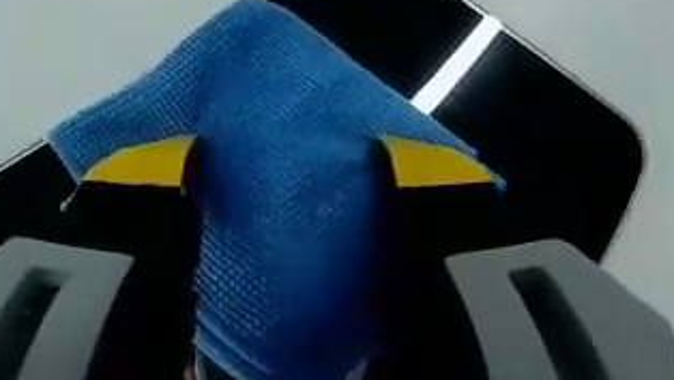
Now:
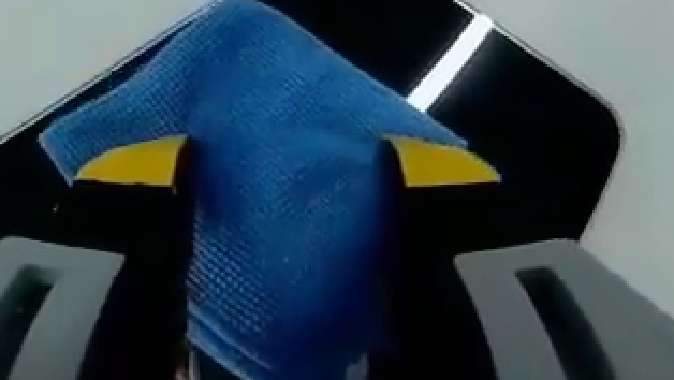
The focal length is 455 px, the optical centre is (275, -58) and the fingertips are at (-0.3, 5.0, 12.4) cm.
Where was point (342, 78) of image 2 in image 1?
[355, 84]
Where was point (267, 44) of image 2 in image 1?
[279, 46]
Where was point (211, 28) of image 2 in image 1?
[224, 29]
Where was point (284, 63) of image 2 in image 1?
[296, 66]
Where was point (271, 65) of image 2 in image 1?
[283, 68]
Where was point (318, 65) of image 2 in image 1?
[331, 69]
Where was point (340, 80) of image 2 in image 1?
[353, 86]
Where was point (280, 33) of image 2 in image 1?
[292, 35]
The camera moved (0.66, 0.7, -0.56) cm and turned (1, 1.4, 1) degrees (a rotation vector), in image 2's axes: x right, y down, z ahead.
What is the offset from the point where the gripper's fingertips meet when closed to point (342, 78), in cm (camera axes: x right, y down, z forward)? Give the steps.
Match in image 1: (355, 84)
Lens distortion: too large to triangulate
Depth by eye: about 13.2 cm
Right of the camera: about 2.0 cm
Down from the camera: about 4.1 cm
From the fingertips = (right, down, depth) - fingertips = (2.0, 4.1, 13.2) - (-0.3, 5.0, 12.4) = (2.3, -0.9, 0.8) cm
Between the fingers? maybe
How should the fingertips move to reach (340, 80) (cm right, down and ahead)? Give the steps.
Match in image 1: (353, 86)
Lens distortion: too large to triangulate
Depth by eye: about 13.1 cm
Right of the camera = (x - centre x) * depth / focal length = (340 - 275) * 13.1 / 455 = 1.9 cm
Down from the camera = (y - centre y) * depth / focal length = (80 - (-58)) * 13.1 / 455 = 4.0 cm
From the fingertips = (right, down, depth) - fingertips = (1.9, 4.0, 13.1) - (-0.3, 5.0, 12.4) = (2.2, -1.0, 0.7) cm
Between the fingers? maybe
